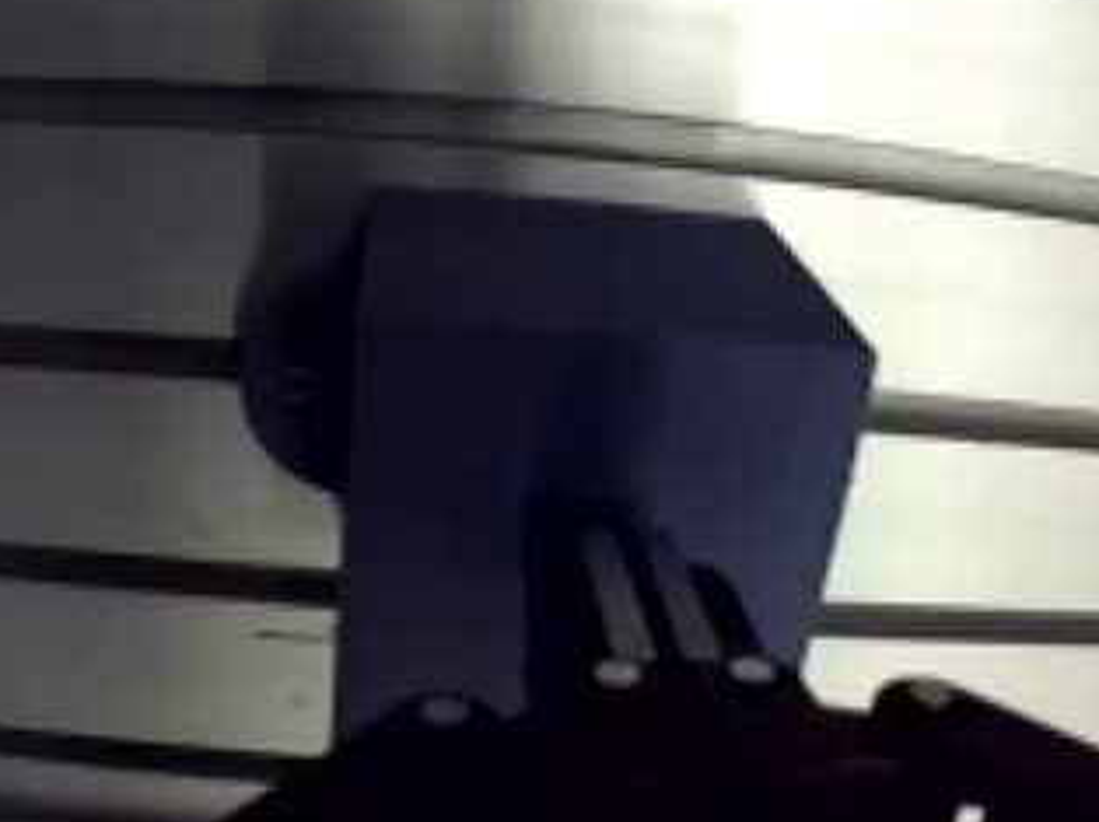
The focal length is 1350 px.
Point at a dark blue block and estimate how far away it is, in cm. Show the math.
Pixel: (610, 358)
Edges: (353, 458), (845, 491)
Span in pixels = √((845 - 353)² + (491 - 458)²) = 493 px
Physical span ≈ 7.3 cm
Distance from the camera = focal length × physical span / span in pixels = 1350 × 7.3 / 493 = 20.0 cm
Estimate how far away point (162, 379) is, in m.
0.263
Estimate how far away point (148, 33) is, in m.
0.232
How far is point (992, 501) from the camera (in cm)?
26.9
